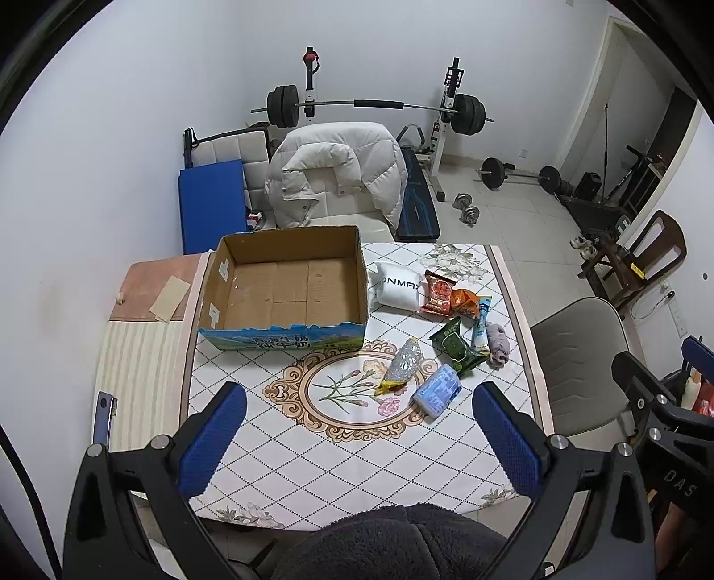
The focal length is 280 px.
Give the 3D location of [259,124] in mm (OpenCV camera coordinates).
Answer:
(-741, -1313, 1615)

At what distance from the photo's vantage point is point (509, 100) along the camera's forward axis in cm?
160.5

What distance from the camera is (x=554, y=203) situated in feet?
7.056

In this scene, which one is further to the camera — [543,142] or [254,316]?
[543,142]

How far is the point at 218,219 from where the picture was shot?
40.23 inches

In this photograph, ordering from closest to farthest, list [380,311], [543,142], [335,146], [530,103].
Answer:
1. [380,311]
2. [335,146]
3. [530,103]
4. [543,142]

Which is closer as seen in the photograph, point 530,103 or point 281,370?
point 281,370

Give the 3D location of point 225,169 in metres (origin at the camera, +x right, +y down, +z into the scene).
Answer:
(-0.582, -0.573, 0.978)

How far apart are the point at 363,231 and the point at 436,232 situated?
676 mm

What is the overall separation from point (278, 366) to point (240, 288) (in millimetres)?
235

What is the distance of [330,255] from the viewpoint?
26.95 inches

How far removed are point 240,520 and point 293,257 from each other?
634 millimetres

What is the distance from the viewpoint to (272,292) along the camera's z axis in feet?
2.120

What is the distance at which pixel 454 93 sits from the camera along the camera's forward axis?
1.436 m

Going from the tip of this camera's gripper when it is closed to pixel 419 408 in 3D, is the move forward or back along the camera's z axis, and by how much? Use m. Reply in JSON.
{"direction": "forward", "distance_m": 0.392}

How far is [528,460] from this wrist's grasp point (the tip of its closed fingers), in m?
0.087

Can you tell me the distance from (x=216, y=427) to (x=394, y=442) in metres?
0.476

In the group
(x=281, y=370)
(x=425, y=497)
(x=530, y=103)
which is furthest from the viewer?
(x=530, y=103)

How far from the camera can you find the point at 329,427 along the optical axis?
19.53 inches

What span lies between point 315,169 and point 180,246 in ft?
2.233

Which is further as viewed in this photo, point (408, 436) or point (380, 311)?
point (380, 311)

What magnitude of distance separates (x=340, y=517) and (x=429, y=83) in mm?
2460

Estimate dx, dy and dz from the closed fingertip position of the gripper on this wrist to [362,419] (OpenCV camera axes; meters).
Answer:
(0.005, 0.199, 0.377)

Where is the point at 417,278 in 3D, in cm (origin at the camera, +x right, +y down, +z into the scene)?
(13.5, -5.5, 62.7)

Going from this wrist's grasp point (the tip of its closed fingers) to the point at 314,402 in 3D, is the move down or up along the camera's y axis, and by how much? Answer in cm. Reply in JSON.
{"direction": "down", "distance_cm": 16.9}

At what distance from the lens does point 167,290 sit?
64.1cm

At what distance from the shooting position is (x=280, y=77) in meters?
1.410
